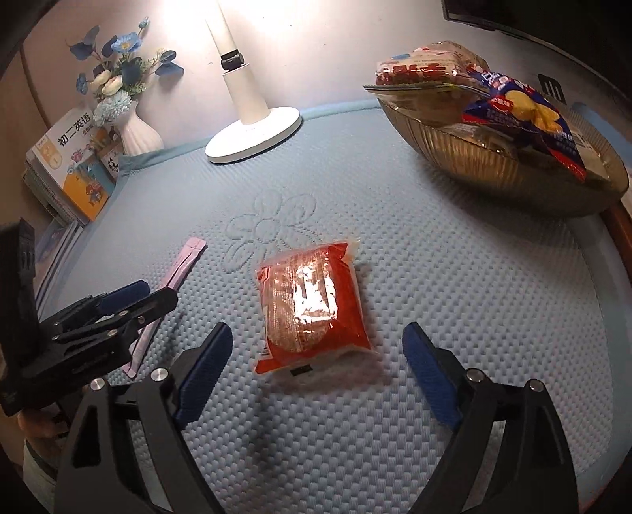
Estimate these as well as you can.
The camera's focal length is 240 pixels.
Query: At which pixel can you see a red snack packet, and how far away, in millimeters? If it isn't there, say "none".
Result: (311, 305), 116 millimeters
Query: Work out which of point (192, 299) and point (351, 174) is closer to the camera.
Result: Point (192, 299).
